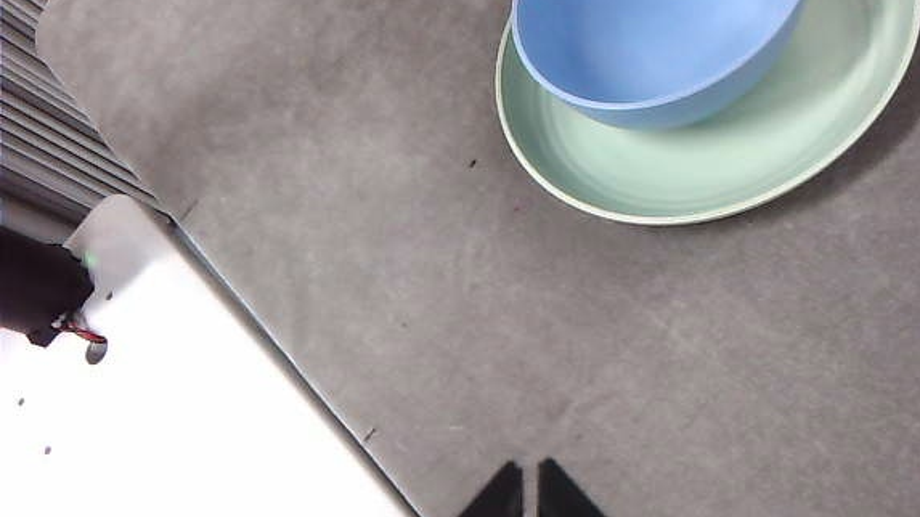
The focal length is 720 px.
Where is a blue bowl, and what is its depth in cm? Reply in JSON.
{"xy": [647, 24], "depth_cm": 37.5}
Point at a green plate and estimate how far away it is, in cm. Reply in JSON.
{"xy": [712, 169], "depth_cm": 34.2}
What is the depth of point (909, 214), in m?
0.303
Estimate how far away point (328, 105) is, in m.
0.463
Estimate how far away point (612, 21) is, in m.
0.379
